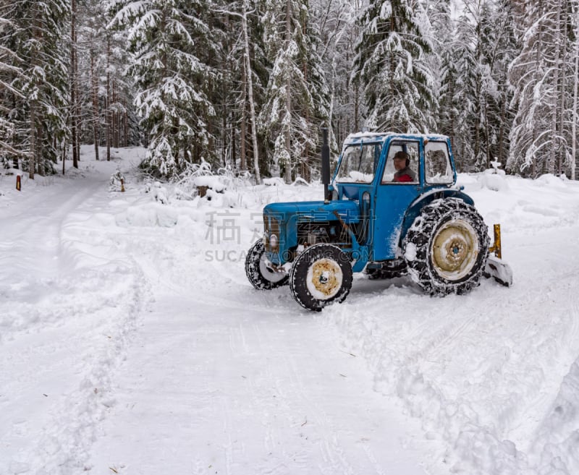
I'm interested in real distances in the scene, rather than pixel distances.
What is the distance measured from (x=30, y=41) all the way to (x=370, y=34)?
51.3 ft

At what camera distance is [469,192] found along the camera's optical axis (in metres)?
13.4

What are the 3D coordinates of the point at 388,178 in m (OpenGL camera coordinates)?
(1.36, 0.81, -5.95)

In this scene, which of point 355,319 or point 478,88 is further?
point 478,88

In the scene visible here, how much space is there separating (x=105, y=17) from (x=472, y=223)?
63.2 ft

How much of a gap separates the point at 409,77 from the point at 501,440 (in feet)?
53.7

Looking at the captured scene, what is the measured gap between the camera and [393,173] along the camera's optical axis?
602 cm

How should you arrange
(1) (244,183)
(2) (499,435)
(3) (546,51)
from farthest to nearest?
(3) (546,51)
(1) (244,183)
(2) (499,435)

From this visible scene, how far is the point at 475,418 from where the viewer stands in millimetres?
2990

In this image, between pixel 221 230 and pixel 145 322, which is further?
pixel 221 230

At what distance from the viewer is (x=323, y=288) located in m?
5.57

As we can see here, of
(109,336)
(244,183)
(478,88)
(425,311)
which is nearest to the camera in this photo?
(109,336)

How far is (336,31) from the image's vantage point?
88.1 feet

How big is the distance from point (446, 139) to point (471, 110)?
82.5 ft

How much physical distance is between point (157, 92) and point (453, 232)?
14317 millimetres

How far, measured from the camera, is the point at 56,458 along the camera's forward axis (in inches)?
103

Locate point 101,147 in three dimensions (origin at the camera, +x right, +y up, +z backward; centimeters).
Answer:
(-1928, 921, -4453)

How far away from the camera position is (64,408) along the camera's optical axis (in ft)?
10.3

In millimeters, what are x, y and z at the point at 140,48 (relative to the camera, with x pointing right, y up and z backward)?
(-6328, 8037, -18453)

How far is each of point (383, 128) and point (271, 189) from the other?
19.3 ft

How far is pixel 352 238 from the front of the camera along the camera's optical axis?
5973 mm

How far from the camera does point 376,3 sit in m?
16.8
